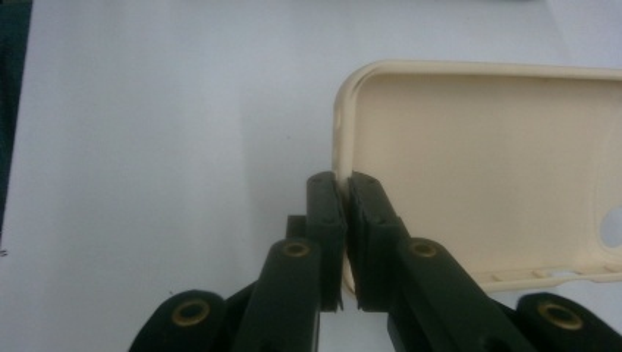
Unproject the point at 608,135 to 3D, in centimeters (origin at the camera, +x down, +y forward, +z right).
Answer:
(-1.4, 11.1, 10.4)

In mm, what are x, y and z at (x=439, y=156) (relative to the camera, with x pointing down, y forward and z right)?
(-6, 100, 40)

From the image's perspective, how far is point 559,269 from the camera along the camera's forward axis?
0.128 m

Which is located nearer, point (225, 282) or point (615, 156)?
point (615, 156)

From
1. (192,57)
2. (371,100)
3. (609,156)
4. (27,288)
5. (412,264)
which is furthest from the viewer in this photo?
(192,57)

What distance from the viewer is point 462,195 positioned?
10.6 centimetres

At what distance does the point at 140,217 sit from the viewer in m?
0.164

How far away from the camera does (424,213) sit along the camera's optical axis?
10.5 centimetres

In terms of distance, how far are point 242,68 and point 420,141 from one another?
0.138m

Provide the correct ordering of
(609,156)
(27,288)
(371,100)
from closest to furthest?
(371,100) → (609,156) → (27,288)

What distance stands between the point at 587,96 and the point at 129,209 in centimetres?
19.9

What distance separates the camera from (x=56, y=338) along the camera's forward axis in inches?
5.70

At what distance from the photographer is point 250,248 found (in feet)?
0.555

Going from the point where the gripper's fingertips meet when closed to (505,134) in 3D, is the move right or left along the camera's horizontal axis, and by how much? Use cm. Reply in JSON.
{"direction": "right", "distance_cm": 5.4}

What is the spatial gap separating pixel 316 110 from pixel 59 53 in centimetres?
15.1

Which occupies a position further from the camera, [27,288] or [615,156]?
[27,288]

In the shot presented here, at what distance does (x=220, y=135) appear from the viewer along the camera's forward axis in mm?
184

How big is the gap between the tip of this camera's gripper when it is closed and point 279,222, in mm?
70

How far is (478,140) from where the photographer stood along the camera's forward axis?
101 mm

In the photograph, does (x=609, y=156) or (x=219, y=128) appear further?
(x=219, y=128)

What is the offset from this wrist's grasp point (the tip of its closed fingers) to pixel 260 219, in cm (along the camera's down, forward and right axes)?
(1.7, 6.2, -3.6)

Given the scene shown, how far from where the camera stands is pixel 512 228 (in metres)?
0.116

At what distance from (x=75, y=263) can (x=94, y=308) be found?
0.95 inches

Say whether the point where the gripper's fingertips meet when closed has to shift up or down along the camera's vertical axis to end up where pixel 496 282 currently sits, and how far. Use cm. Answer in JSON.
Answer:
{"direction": "down", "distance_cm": 3.2}

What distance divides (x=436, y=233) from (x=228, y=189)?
111mm

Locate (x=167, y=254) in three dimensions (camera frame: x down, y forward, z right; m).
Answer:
(0.040, 0.162, -0.072)

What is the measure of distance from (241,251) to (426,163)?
0.357 ft
